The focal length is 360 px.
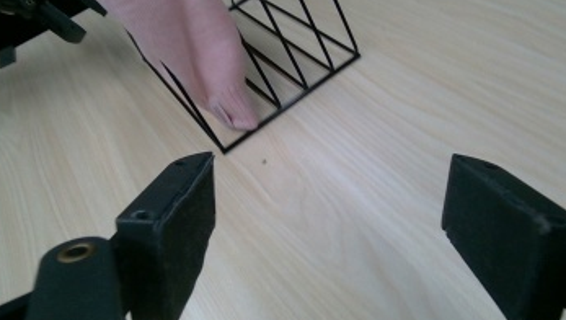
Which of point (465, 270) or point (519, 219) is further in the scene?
point (465, 270)

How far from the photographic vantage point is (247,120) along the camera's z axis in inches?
11.88

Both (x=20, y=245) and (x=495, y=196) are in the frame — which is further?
(x=20, y=245)

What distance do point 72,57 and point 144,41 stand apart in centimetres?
27.4

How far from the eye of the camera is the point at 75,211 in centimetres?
30.8

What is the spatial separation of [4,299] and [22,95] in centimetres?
25.5

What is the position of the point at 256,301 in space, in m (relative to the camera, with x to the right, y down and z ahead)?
(-0.017, 0.091, 0.232)

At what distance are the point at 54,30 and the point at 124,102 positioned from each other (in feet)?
0.306

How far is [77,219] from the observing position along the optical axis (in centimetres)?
30.3

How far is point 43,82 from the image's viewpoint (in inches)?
17.00

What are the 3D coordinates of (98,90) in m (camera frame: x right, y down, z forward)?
(-0.205, -0.077, 0.397)

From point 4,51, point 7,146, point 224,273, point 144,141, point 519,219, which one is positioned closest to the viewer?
point 519,219

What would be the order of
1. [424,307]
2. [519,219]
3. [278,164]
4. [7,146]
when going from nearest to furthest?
[519,219] → [424,307] → [278,164] → [7,146]

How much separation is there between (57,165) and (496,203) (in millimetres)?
374

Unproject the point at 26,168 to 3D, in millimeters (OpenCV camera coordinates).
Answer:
(-249, 9, 352)

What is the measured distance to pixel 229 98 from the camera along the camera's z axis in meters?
0.287

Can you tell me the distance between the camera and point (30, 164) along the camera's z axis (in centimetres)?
35.5

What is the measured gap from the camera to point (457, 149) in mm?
261

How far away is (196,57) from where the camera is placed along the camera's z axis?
0.267 meters

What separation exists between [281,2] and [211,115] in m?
0.183

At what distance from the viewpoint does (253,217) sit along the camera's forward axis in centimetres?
26.6

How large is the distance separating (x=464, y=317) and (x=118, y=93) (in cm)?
37.4

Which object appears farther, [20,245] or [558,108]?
[20,245]
